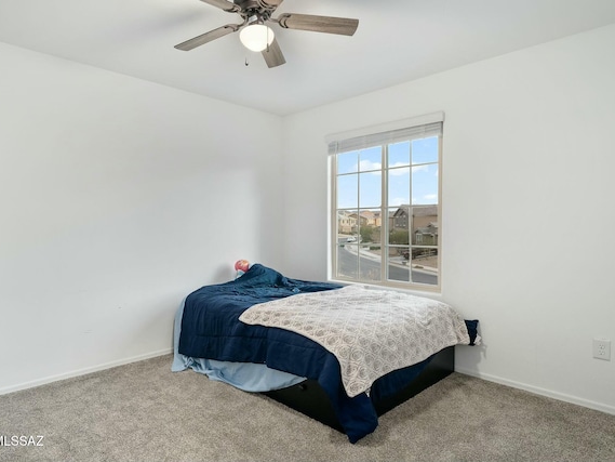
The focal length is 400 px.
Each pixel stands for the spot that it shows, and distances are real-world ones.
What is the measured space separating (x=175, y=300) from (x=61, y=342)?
3.15 feet

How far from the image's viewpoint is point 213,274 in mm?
3934

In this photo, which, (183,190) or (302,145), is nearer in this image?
(183,190)

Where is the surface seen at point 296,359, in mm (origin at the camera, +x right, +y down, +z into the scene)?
(-65, 754, 2362)

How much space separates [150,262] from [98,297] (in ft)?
1.62

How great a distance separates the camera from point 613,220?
254cm

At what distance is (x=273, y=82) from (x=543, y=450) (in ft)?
10.3

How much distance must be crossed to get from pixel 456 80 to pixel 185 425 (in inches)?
122

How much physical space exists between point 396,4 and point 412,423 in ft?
7.78

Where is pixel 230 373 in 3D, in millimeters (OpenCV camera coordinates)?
(-559, 1035, 2910)

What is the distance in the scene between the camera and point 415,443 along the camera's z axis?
84.1 inches

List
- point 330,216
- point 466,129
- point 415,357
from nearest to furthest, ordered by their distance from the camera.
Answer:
point 415,357 < point 466,129 < point 330,216

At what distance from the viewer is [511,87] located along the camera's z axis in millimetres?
2942

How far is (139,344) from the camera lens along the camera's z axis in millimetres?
3388

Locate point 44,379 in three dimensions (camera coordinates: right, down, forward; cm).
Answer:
(-189, 107, 285)

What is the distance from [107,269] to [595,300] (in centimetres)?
347

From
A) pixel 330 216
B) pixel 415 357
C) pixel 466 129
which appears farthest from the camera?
pixel 330 216

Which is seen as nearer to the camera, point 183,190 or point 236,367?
point 236,367

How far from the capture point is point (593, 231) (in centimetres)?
261

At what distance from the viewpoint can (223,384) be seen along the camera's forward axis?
9.50 ft

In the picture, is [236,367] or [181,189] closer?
[236,367]

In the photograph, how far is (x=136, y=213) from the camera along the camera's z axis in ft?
11.0

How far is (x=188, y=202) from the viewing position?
12.2ft
